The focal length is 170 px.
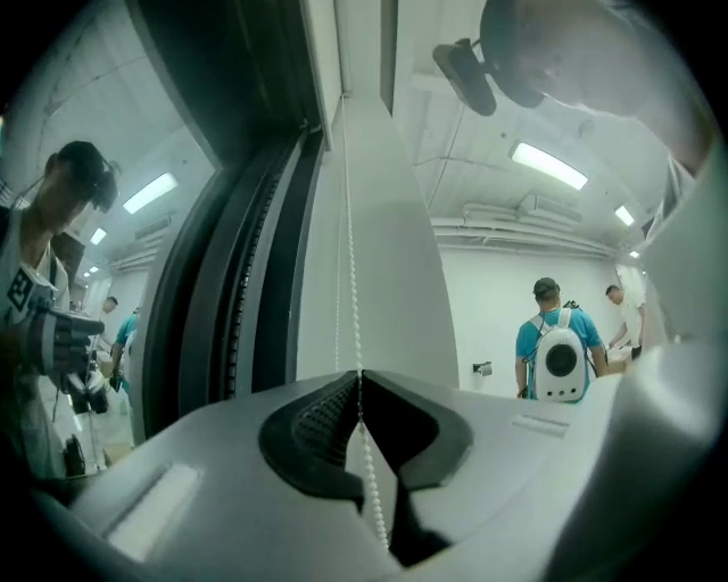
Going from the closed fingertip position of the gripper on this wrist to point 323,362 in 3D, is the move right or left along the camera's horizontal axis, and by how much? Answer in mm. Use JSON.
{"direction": "left", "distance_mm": 60}

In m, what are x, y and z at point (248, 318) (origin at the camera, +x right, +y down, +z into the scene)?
(-0.132, 0.035, 0.179)

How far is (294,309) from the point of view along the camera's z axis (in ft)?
0.740

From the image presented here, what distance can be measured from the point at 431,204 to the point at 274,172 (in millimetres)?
2064

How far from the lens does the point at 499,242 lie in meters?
2.053

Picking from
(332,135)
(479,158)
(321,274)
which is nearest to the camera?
(321,274)

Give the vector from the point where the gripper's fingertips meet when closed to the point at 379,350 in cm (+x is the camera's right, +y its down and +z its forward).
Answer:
(1.6, 3.1, 11.6)

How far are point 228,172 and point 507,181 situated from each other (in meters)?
2.437

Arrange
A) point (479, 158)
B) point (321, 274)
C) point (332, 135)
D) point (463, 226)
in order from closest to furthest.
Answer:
1. point (321, 274)
2. point (332, 135)
3. point (479, 158)
4. point (463, 226)

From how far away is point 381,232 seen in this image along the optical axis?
29.2 cm

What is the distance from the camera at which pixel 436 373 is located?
0.686 feet

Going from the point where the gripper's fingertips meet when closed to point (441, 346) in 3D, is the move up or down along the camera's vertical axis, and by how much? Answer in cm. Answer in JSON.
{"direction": "down", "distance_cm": 2.8}

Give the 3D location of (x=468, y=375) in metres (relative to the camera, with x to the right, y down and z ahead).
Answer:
(1.172, 0.959, 1.592)

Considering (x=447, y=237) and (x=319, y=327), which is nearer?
(x=319, y=327)

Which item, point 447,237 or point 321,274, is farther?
point 447,237

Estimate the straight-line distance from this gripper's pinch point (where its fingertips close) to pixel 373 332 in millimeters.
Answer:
125

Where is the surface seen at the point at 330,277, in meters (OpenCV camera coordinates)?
(-0.049, -0.017, 0.266)

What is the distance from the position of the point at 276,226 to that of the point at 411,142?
1.603 metres

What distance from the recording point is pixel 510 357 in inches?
63.40

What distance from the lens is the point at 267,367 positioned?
0.187 meters

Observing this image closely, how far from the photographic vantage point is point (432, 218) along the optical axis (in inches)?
66.57

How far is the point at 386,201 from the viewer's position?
31.9 centimetres

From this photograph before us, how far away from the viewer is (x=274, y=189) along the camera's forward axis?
0.758ft

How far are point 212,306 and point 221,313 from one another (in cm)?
1.6

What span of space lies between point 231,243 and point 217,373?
0.160m

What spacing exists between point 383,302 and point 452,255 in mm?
2219

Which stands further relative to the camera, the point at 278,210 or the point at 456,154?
the point at 456,154
